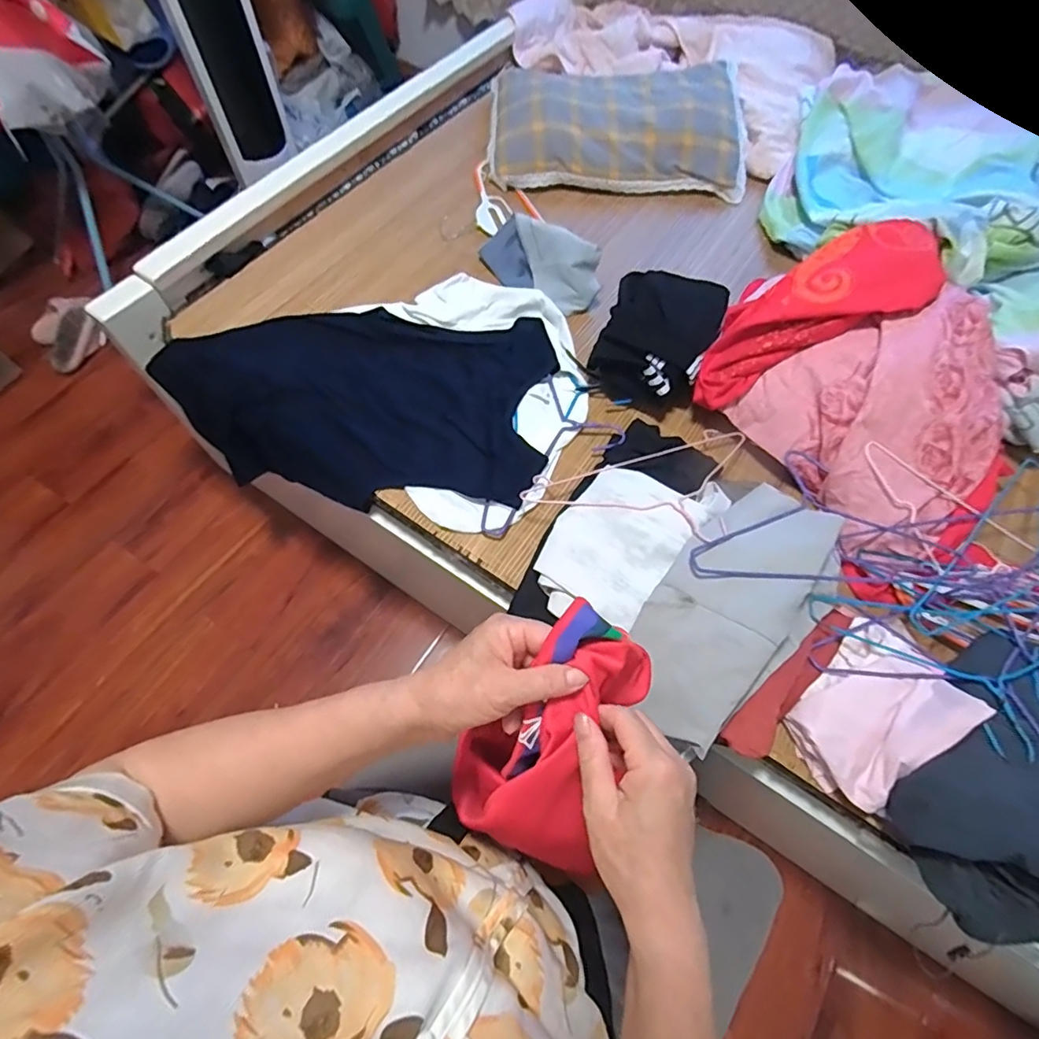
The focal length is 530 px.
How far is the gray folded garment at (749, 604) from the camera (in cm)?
65.0
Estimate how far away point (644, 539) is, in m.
0.694
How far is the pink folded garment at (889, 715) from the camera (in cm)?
64.2
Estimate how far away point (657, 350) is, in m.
0.801
